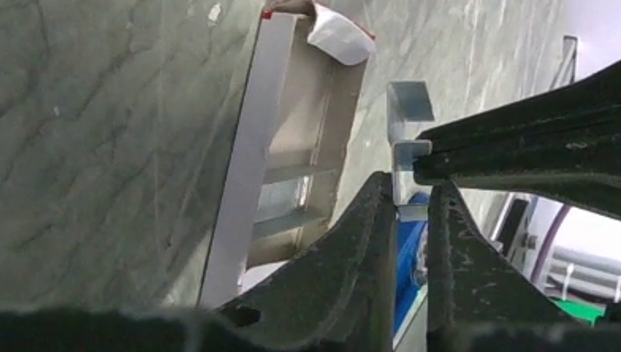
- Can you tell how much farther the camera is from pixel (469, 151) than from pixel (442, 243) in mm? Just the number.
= 40
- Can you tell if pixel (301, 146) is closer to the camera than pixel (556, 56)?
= Yes.
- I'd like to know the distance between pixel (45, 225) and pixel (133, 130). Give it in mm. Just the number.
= 21
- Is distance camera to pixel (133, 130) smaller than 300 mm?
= Yes.
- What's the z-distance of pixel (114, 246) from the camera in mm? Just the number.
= 127
